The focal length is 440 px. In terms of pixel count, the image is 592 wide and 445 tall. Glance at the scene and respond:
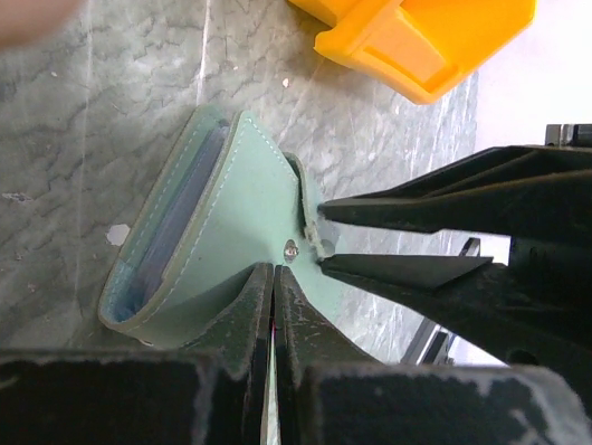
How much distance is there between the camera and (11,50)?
9.4 centimetres

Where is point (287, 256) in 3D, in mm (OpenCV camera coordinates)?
(-3, 13, 162)

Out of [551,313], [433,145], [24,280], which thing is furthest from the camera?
[433,145]

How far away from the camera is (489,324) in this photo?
135 mm

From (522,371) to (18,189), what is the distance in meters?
0.106

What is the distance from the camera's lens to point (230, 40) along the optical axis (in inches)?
5.99

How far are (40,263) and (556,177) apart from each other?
133 millimetres

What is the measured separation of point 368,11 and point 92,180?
10.3cm

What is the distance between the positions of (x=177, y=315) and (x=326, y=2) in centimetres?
12.4

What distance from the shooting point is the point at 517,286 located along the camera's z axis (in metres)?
0.150

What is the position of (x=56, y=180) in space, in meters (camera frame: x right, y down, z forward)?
(-0.060, -0.010, 0.106)

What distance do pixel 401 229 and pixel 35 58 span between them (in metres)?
0.118

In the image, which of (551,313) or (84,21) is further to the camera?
(551,313)

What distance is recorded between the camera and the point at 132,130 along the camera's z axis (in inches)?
4.85

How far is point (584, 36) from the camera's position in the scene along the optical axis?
0.467m

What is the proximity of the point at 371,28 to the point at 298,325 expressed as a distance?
0.110 meters

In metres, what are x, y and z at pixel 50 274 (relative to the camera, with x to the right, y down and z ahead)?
(-0.062, 0.013, 0.108)

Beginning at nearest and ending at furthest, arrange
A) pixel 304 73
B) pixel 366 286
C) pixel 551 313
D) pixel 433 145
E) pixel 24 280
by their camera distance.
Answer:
pixel 24 280, pixel 551 313, pixel 366 286, pixel 304 73, pixel 433 145

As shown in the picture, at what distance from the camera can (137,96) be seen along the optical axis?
0.404 ft

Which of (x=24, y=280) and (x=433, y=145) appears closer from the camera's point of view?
(x=24, y=280)

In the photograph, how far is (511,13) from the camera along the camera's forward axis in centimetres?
21.9

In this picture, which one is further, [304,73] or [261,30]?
[304,73]

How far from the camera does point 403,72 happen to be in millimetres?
204
